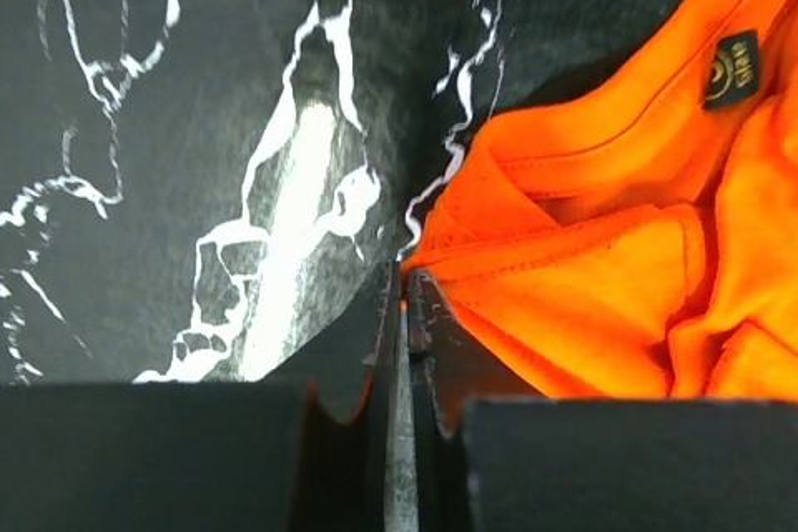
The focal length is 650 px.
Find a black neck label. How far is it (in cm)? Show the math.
Position in the image: (735, 67)
Opposite edges: (730, 104), (737, 34)
Size in the image = √((737 − 730)² + (104 − 34)²) = 70 px
Actual size ≈ 1.7 cm
Distance = focal length × actual size / size in the image = 650 × 1.7 / 70 = 15.8 cm
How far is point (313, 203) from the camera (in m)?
0.18
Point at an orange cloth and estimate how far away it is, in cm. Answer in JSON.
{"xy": [639, 245], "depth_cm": 16.0}
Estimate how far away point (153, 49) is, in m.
0.17
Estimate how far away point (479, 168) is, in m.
0.16
